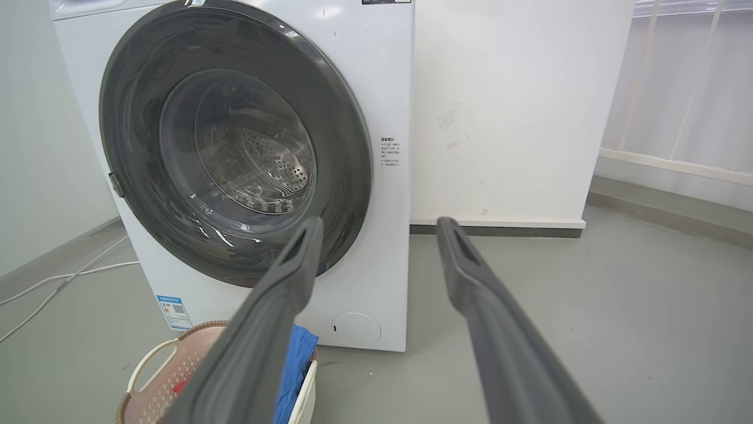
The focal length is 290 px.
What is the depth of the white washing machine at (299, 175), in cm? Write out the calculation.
Physical size ≈ 54.6 cm
Edge pixels: (107, 175), (408, 175)
Apparent size = 408 - 107 = 301 px
Depth = focal length * physical size / apparent size = 290 * 54.6 / 301 = 52.6 cm
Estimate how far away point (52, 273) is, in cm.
104.6
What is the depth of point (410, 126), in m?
0.452
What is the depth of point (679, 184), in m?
1.306
